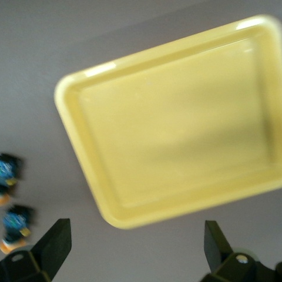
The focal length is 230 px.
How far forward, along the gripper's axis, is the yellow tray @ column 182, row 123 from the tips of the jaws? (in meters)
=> approximately 0.218 m
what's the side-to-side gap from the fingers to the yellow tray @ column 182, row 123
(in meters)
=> right: 0.059 m
